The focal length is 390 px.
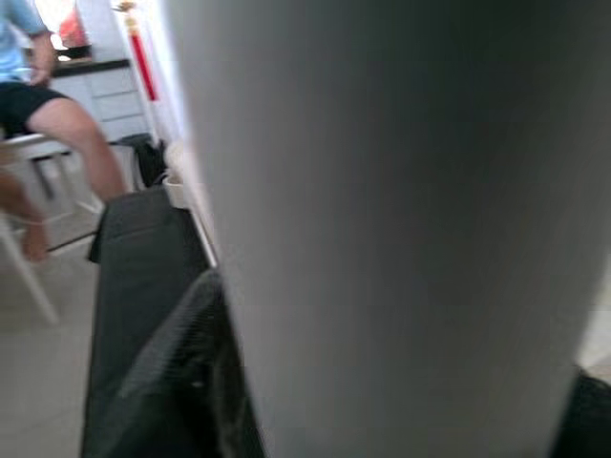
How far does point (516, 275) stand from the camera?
52 mm

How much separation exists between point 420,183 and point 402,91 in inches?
0.43

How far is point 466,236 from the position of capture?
4.9cm

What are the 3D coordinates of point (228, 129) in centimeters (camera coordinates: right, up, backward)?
(-1.0, 1.3, -5.2)

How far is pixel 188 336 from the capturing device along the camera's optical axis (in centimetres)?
6.5

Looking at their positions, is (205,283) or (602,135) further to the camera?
(205,283)

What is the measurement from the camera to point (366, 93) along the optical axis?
4.4cm

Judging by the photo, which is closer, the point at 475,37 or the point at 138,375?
the point at 475,37

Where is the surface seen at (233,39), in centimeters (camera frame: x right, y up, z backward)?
(-0.9, 2.3, -4.7)

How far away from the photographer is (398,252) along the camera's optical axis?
0.163 feet

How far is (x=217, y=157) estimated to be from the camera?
5.6cm

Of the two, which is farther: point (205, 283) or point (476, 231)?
point (205, 283)

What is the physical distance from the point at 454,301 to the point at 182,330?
4.4 cm

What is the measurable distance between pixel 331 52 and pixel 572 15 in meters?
0.026

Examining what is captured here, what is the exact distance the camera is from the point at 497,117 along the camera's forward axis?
44 mm

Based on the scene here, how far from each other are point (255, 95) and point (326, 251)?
0.022 metres

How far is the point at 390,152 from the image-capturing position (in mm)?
45

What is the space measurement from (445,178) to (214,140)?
31mm

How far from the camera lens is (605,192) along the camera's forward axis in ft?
0.168

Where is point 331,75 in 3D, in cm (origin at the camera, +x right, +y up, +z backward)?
(0.3, 1.7, -4.4)
